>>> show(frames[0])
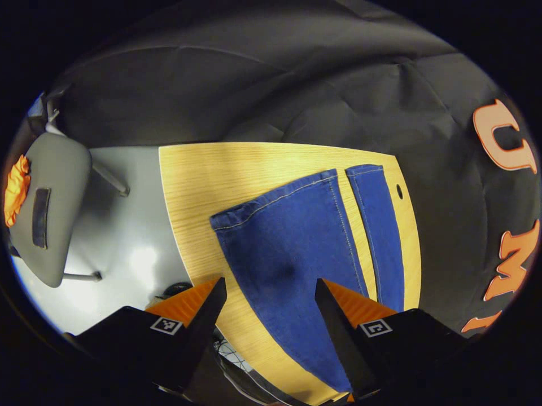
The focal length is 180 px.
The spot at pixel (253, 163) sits 0.192 m from the camera.
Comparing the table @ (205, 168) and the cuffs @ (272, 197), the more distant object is the cuffs.
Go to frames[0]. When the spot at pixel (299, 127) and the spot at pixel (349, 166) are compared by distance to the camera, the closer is the spot at pixel (349, 166).
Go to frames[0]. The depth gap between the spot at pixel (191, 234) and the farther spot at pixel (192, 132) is 0.546 m.
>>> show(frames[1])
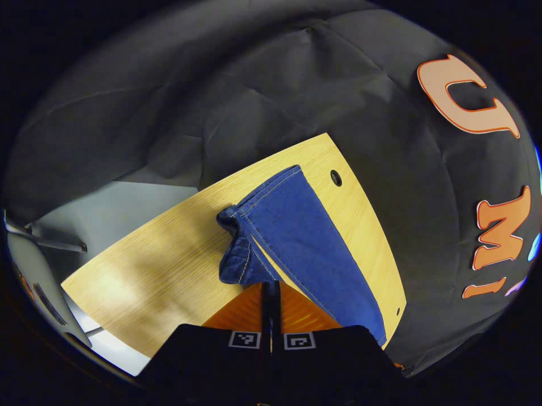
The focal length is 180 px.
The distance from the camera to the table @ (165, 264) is 0.186 m.
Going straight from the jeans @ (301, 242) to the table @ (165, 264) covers 0.244 m.
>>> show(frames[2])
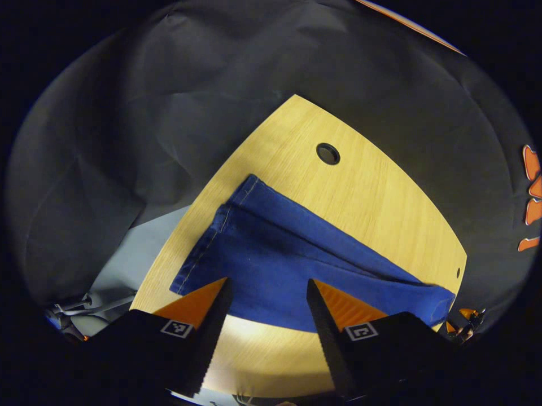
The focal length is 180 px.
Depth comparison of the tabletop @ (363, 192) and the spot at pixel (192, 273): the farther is the tabletop @ (363, 192).
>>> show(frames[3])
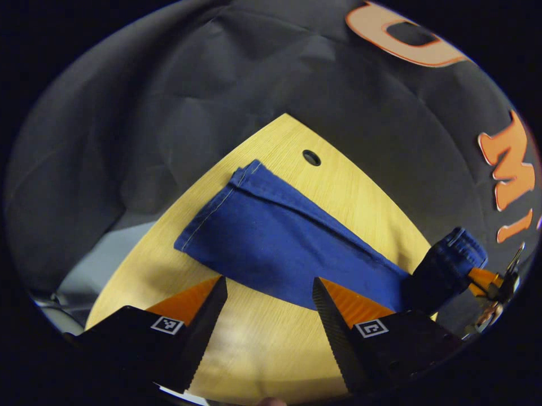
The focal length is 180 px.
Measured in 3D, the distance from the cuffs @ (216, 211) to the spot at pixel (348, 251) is 0.271 m.
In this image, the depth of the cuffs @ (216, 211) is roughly 0.243 m.
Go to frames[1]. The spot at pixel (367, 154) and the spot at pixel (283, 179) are 0.380 m apart.
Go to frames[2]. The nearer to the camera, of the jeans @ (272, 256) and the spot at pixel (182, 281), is the spot at pixel (182, 281).
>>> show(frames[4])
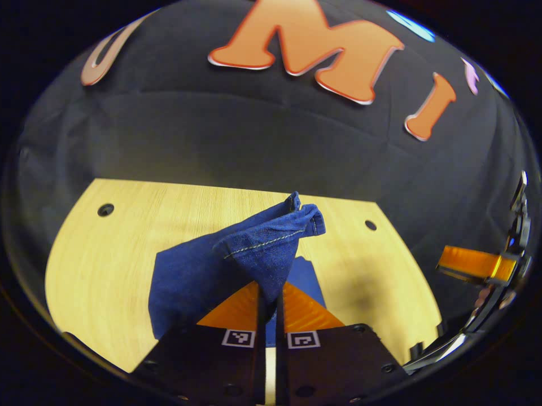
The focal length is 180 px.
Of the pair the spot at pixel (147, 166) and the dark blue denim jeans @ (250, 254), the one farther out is the spot at pixel (147, 166).
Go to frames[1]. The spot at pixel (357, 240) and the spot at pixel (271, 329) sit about 0.488 m from each other.
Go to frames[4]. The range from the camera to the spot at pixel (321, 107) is 0.350 m.
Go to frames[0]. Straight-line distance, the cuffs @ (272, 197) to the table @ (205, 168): 0.080 m.
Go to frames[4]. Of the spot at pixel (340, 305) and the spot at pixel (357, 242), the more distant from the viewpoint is the spot at pixel (357, 242).
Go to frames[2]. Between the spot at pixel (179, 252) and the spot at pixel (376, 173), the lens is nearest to the spot at pixel (179, 252).
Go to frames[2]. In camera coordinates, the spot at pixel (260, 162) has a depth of 0.294 m.
